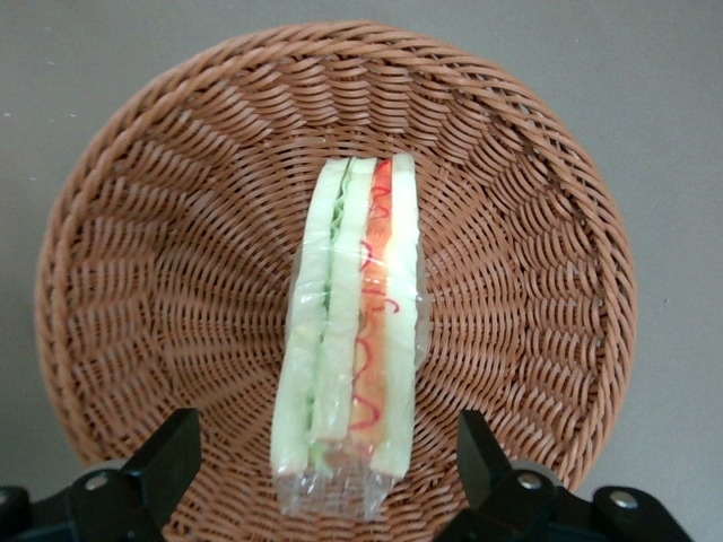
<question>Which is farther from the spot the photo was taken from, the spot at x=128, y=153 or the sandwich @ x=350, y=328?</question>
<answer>The spot at x=128, y=153</answer>
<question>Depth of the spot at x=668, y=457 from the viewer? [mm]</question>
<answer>288 mm</answer>
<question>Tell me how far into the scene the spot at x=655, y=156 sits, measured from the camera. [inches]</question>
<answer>10.1 in</answer>
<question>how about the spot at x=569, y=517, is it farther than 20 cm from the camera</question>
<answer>No</answer>
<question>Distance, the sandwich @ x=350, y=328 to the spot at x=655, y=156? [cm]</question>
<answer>22.0 cm</answer>
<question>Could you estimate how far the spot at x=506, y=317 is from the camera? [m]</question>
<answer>0.254 m</answer>
